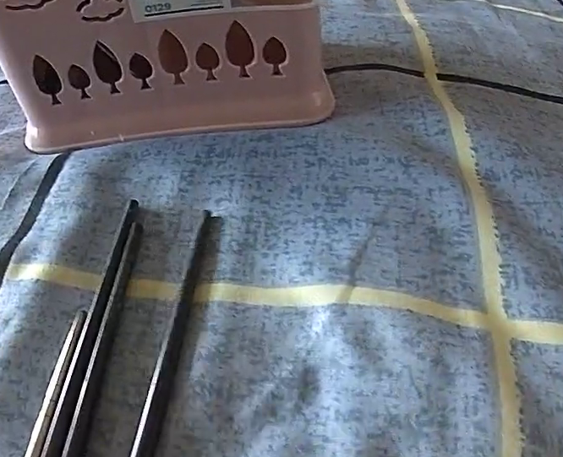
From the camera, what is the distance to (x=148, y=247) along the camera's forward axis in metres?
0.17

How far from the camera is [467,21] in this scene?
1.052 ft

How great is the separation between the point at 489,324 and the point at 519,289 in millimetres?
20

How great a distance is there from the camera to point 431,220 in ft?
0.58

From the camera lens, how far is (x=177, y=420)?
12.7 centimetres

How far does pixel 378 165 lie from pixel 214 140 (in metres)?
0.07

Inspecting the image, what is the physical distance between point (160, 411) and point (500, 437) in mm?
92

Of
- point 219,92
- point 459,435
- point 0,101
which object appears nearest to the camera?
point 459,435

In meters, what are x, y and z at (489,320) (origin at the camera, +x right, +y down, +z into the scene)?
(0.064, 0.024, 0.147)

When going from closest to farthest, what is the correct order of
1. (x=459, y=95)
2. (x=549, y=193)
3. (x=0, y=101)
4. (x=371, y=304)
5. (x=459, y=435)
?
1. (x=459, y=435)
2. (x=371, y=304)
3. (x=549, y=193)
4. (x=459, y=95)
5. (x=0, y=101)

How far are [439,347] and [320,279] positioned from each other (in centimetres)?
4.2

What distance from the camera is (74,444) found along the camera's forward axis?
121 millimetres

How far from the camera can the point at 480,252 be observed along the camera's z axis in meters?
0.17

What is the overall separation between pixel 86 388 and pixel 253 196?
0.303 feet

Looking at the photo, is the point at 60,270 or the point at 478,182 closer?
the point at 60,270

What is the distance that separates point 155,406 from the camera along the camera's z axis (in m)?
0.13

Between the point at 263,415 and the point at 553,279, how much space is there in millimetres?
107

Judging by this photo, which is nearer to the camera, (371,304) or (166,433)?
(166,433)

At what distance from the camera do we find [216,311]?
153 millimetres

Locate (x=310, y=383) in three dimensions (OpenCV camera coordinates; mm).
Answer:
(9, 41, 135)

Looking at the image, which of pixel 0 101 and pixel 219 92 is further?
pixel 0 101

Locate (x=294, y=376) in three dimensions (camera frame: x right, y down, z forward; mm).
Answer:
(4, 39, 137)

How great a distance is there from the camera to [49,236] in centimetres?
17.7
